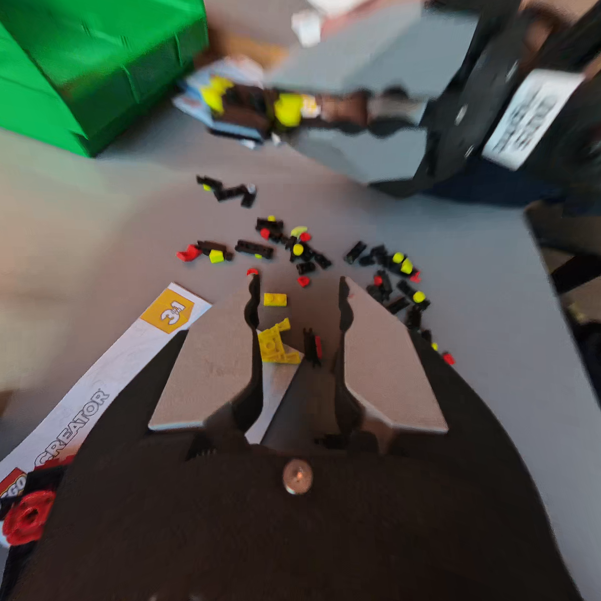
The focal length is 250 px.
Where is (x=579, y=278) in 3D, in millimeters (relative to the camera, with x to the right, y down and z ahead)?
(488, -39, 441)

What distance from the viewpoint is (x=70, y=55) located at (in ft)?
0.885

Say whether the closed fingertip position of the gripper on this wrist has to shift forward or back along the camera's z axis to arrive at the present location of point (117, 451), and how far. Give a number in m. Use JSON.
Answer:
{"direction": "back", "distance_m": 0.095}

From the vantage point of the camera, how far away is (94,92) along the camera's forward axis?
178 millimetres

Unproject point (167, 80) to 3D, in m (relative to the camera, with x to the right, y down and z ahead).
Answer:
(-0.127, -0.209, 0.240)

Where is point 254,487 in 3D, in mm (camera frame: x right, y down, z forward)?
(-9, 36, 48)

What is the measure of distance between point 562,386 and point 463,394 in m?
0.205

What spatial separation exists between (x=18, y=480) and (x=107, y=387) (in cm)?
4.7

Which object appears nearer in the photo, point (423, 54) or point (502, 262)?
point (423, 54)

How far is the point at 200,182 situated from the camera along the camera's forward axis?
218 millimetres

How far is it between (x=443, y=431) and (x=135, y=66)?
1.020ft

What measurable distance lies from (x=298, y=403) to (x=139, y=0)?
0.422 meters

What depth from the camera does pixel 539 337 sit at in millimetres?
213

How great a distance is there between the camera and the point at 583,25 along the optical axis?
15.9cm

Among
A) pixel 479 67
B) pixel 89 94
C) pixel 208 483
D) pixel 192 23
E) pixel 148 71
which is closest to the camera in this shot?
pixel 208 483

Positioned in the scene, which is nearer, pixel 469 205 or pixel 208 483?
pixel 208 483

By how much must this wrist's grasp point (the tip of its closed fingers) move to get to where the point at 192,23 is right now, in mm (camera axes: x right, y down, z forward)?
(-105, -254, 93)

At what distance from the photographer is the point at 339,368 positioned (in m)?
0.078

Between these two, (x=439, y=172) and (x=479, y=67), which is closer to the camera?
(x=479, y=67)

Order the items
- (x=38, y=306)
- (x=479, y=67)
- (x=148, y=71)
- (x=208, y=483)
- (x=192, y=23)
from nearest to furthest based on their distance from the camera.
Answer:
(x=208, y=483) < (x=479, y=67) < (x=38, y=306) < (x=148, y=71) < (x=192, y=23)

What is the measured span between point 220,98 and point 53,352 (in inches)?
6.37

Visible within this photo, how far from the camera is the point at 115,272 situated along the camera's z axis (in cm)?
17.2

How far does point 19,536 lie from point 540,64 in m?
0.325

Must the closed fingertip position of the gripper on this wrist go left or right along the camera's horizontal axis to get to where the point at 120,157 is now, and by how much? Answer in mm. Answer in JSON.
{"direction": "left", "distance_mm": 156}

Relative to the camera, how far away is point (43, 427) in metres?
0.126

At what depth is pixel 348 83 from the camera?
0.298 ft

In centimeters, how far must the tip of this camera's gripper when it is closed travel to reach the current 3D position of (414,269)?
11.5
